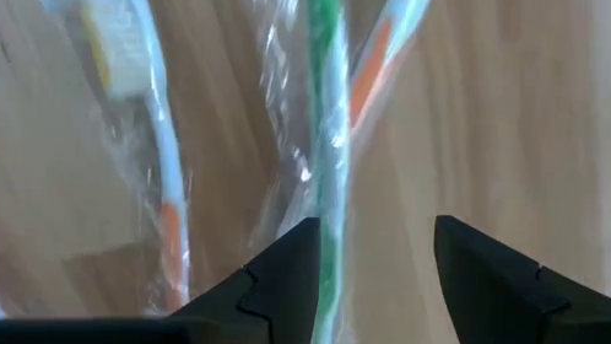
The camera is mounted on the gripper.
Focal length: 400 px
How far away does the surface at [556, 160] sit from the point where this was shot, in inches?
~5.5in
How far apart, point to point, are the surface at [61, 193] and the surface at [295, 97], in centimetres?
~8.4cm
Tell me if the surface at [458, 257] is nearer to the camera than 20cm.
yep
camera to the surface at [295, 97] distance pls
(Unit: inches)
~5.2in
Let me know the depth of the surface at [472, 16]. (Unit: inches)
~4.9in
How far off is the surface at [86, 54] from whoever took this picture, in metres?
~0.128m
